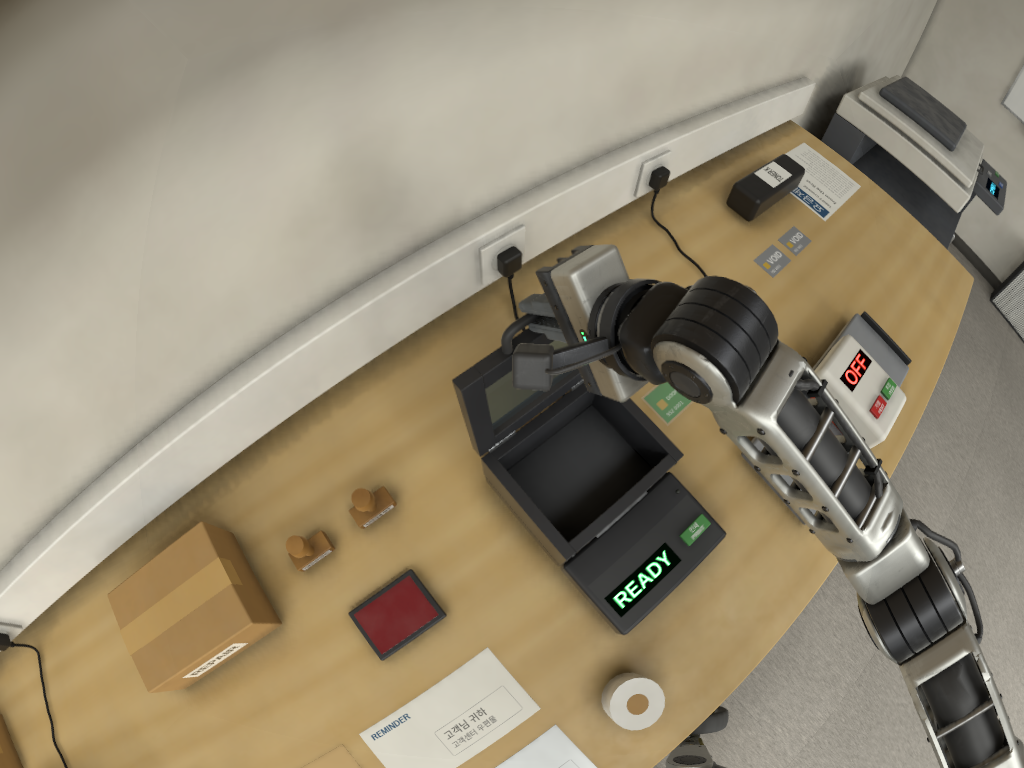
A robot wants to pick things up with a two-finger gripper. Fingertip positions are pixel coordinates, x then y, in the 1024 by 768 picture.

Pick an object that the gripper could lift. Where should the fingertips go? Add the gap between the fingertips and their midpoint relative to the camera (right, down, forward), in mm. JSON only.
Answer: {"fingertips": [[609, 726], [652, 672]], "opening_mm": 89, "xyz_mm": [150, 399, 502]}

